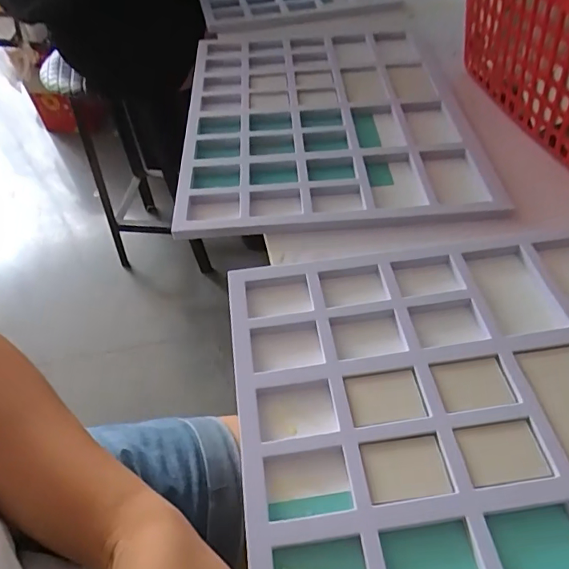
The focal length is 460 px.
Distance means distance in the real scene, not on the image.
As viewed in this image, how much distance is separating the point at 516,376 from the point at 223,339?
3.381 ft

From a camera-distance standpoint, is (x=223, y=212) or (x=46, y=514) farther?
(x=223, y=212)

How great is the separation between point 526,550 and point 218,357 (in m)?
1.071

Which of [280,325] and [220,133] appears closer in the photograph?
[280,325]

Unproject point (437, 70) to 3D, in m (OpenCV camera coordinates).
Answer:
(0.214, -0.298, 0.635)

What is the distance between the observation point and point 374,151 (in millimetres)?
534

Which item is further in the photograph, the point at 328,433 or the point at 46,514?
the point at 328,433

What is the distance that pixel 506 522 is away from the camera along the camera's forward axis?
27.4 cm

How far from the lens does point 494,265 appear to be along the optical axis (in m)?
0.411

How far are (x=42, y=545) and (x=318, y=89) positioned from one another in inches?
23.36

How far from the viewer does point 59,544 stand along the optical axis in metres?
0.261

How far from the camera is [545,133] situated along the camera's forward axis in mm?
523

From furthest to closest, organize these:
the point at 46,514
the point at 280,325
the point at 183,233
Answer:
the point at 183,233 > the point at 280,325 > the point at 46,514

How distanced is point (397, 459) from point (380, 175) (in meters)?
0.336

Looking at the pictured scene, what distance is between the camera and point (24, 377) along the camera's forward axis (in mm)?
282

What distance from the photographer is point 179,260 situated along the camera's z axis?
4.775 feet

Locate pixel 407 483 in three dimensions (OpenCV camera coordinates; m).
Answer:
(0.079, 0.128, 0.292)

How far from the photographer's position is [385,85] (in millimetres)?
637

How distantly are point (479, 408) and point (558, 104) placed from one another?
1.177 feet

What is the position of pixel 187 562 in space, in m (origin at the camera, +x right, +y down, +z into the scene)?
(-0.049, 0.141, 0.230)

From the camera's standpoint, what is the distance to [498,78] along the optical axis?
574 mm

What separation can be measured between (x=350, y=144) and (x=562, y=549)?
1.423ft

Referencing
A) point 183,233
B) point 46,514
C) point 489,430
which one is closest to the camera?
point 46,514
